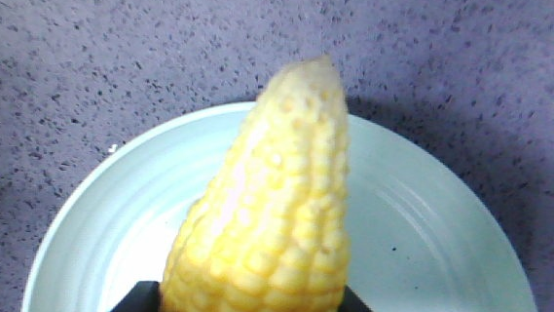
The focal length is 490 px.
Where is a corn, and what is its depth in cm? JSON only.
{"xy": [254, 280], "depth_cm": 9.6}
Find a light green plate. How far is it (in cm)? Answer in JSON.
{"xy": [435, 267], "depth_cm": 18.6}
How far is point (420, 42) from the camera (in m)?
0.202
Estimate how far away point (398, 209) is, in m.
0.185
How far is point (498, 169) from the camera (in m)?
0.199
